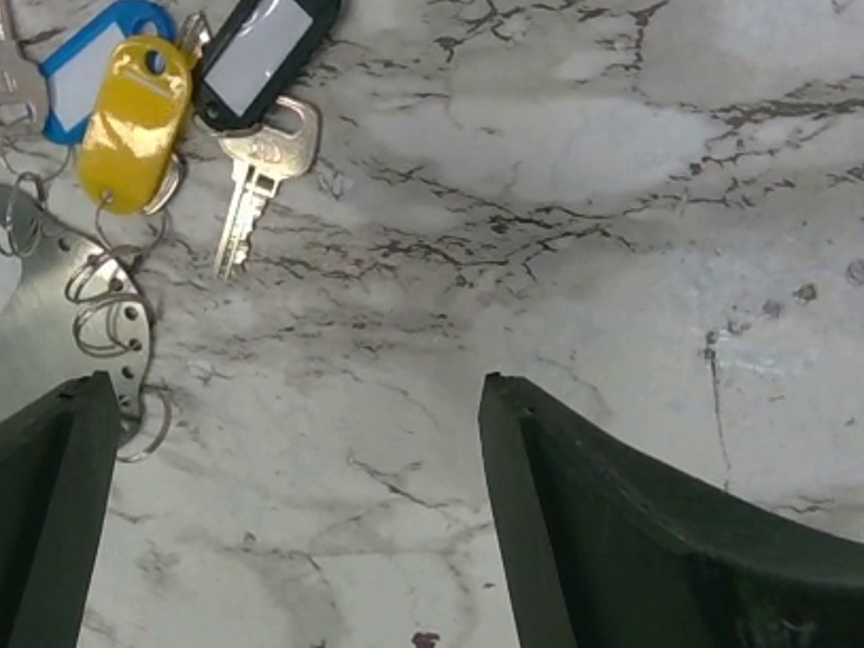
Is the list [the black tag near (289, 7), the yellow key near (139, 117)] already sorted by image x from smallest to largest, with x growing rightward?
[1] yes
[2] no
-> [2] no
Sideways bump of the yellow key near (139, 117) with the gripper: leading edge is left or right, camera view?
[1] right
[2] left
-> [2] left
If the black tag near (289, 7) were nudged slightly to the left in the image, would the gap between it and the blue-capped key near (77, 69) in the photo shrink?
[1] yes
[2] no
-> [1] yes
